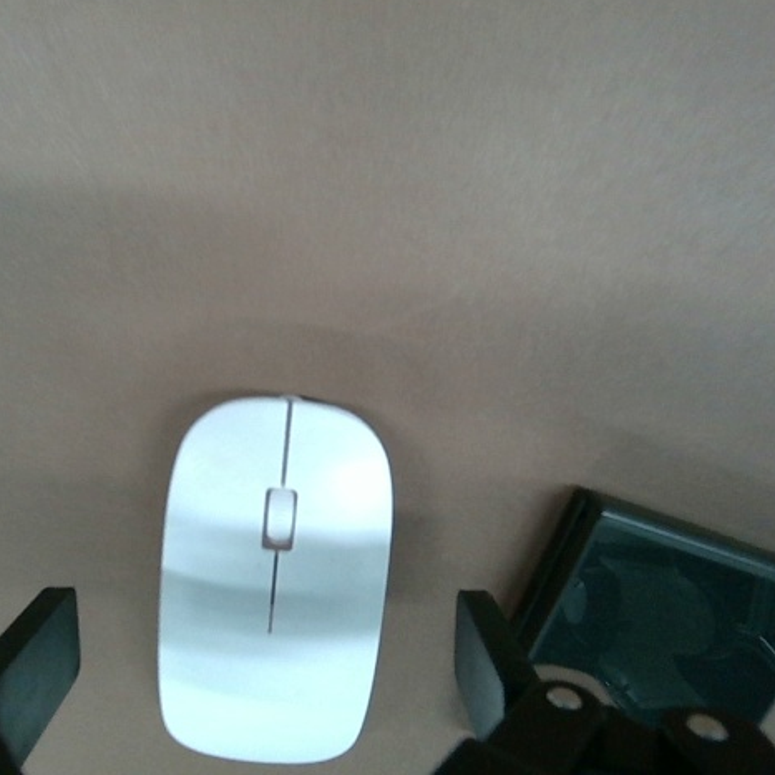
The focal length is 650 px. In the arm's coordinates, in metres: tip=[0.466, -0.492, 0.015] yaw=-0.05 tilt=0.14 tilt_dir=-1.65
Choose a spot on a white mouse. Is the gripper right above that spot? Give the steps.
White mouse: pixel (274, 584)
Where the gripper would land: (266, 627)
Error right in the image ≈ 0.003 m
Error up in the image ≈ 0.014 m
Image right, in the arm's axes = (cos(yaw), sin(yaw)) = (cos(-0.05), sin(-0.05)) = (0.999, -0.050)
Image up, in the arm's axes = (-sin(yaw), cos(yaw)) = (0.050, 0.999)
Move = error right * image right + error up * image up = 0.003 * (0.999, -0.050) + 0.014 * (0.050, 0.999) = (0.004, 0.014) m
Goal = tip + move = (0.466, -0.492) + (0.004, 0.014) = (0.470, -0.478) m
Length of the move = sqrt(0.004^2 + 0.014^2) = 0.015 m
Lined up (within 0.02 m)? 0.015 < 0.02, so yes
